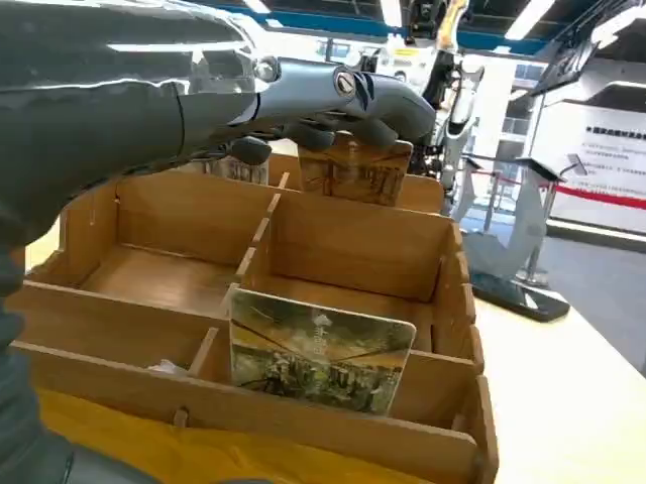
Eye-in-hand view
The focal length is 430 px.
the spot at (448, 232) camera range - 23.3 cm
the spot at (166, 456) camera range - 13.2 cm
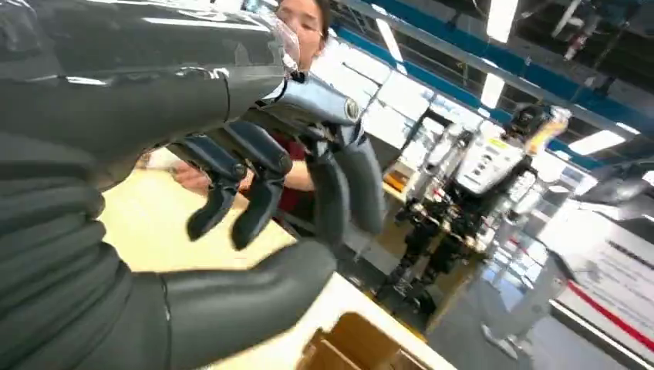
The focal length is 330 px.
the spot at (192, 176) camera range - 52.9 cm
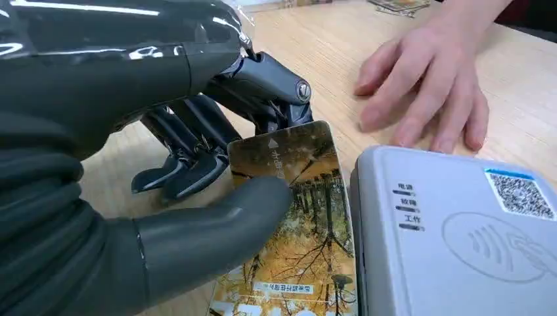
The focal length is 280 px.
the spot at (467, 100) camera range - 19.7 cm
